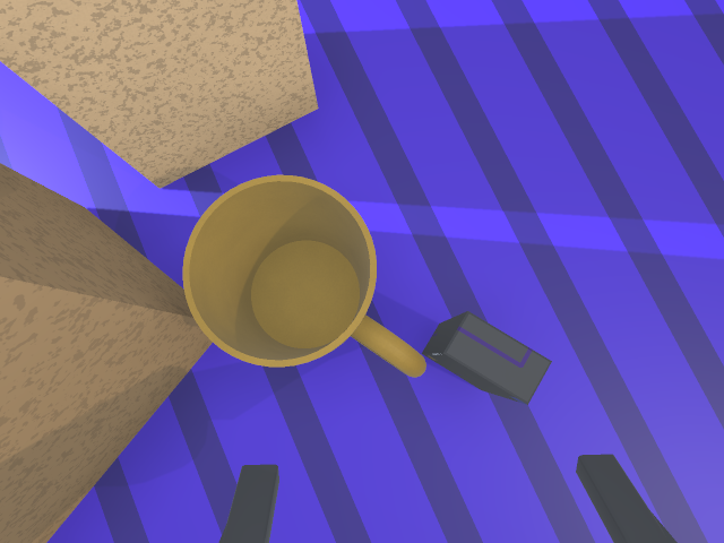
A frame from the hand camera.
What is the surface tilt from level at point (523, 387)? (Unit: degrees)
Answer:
0°.
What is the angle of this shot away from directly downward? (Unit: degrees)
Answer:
9°.
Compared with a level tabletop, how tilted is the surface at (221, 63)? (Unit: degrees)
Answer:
90°.
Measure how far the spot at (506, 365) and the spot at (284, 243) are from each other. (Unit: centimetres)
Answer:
14 cm.
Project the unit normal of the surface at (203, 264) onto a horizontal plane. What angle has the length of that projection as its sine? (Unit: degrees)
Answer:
88°.
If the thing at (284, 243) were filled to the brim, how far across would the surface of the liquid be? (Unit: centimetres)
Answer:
7 cm.
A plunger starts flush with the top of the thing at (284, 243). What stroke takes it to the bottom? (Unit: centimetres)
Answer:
8 cm.
